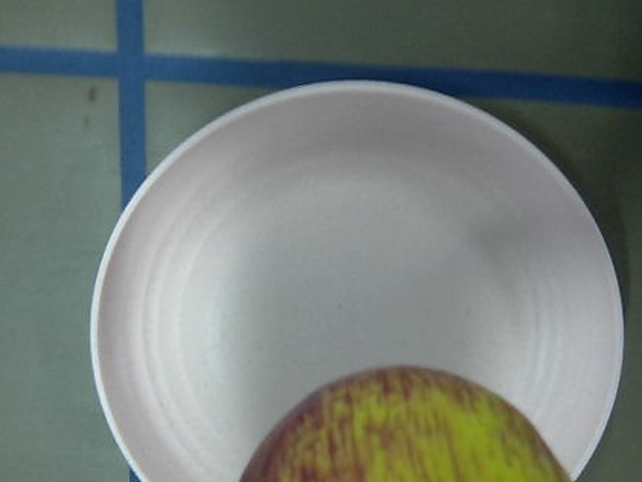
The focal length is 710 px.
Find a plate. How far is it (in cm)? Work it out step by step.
Position in the image: (342, 229)
Edges: (92, 337), (607, 254)
Apparent size = √((607 - 92)² + (337 - 254)²) = 522 px
Actual size ≈ 19.4 cm
Distance = focal length × actual size / apparent size = 710 × 19.4 / 522 = 26.4 cm
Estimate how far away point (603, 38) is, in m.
0.260
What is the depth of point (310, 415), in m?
0.133
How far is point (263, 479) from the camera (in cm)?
12.9
